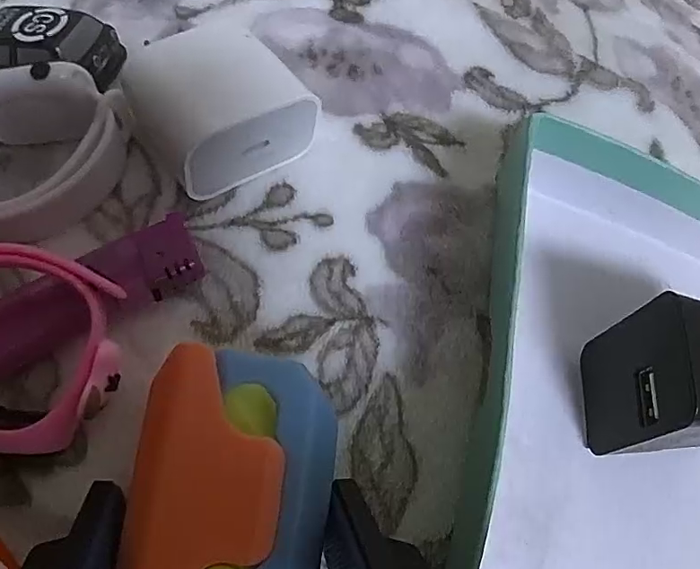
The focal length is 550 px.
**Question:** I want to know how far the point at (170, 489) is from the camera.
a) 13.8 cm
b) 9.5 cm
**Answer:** b

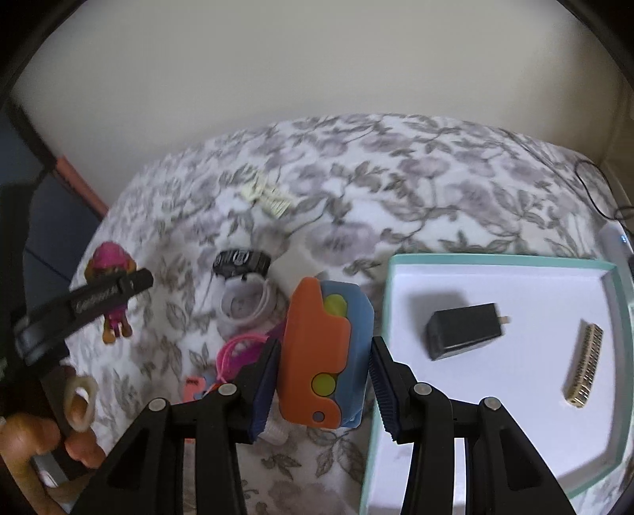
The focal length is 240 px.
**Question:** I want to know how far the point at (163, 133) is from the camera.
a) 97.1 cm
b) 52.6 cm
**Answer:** b

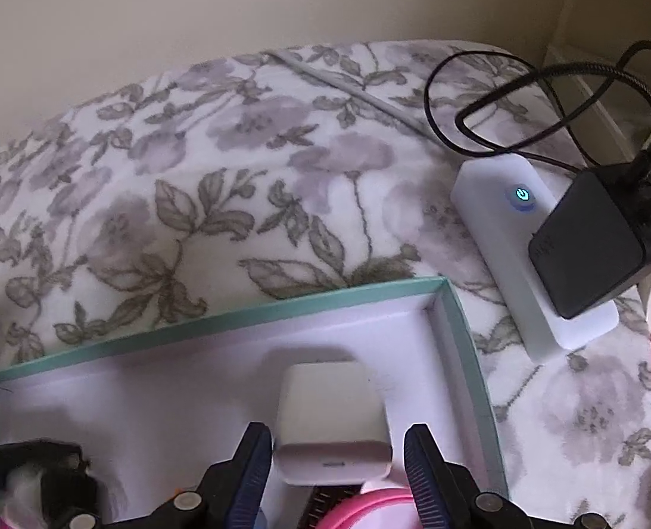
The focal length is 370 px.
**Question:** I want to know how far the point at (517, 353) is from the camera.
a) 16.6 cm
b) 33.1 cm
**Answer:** a

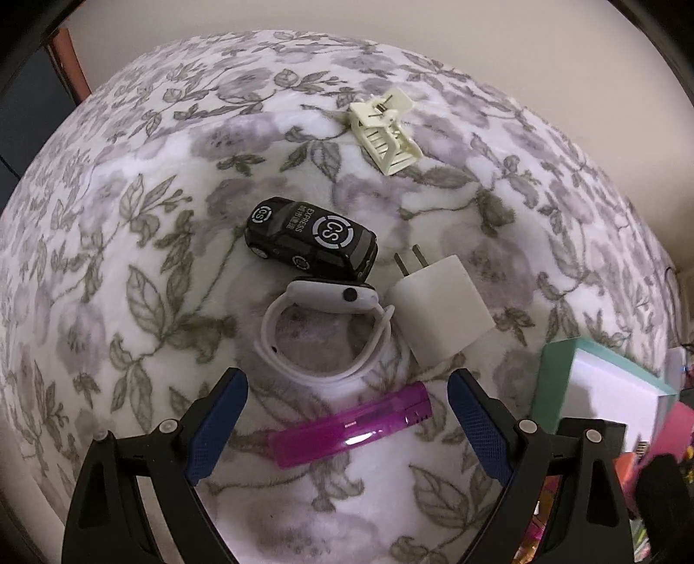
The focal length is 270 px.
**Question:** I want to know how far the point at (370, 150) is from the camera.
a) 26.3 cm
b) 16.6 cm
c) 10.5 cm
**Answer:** b

